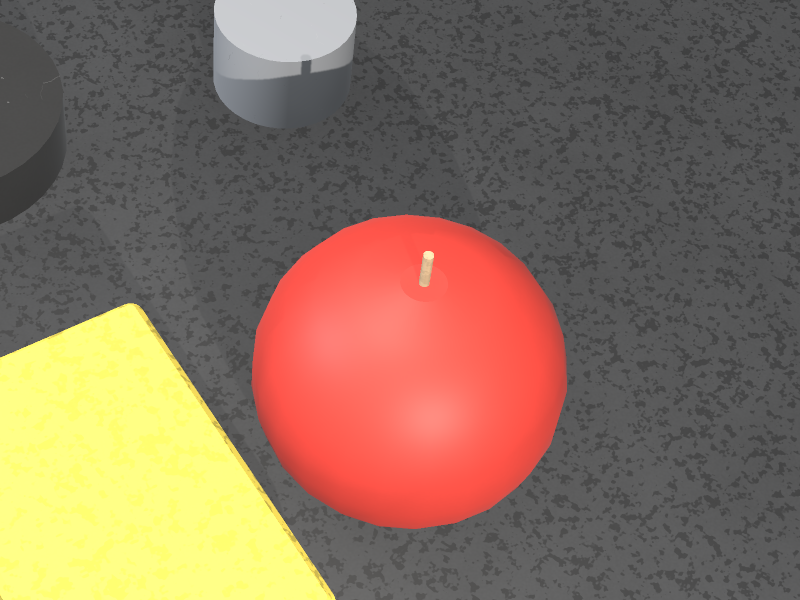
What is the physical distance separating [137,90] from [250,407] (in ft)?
0.392

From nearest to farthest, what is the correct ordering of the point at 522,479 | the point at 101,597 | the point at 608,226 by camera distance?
the point at 101,597 < the point at 522,479 < the point at 608,226

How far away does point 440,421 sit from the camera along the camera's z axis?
0.395 meters

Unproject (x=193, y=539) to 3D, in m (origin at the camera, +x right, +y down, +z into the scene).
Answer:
(-0.047, 0.055, 0.403)

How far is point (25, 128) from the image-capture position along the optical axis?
490 mm

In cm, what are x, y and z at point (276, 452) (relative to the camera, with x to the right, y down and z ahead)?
(-3.0, 3.7, 42.0)

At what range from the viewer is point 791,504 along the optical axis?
1.511 ft

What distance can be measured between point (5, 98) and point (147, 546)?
0.158 metres

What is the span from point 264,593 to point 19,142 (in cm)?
16.1

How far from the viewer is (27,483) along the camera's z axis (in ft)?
1.337

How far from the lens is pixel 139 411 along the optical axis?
1.386ft

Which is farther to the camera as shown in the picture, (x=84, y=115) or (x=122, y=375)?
(x=84, y=115)

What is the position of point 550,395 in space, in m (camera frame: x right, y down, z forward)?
(0.035, 0.022, 0.412)

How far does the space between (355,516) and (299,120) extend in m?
0.149

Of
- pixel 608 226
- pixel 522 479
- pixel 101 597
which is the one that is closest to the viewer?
pixel 101 597

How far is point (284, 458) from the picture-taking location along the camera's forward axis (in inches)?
16.44

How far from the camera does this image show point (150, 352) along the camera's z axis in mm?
433

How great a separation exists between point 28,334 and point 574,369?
149mm

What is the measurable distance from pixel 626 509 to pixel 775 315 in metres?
0.082

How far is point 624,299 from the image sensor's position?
0.497m

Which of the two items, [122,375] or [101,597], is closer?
[101,597]

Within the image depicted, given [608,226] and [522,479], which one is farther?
[608,226]

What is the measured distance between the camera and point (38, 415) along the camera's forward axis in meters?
0.419
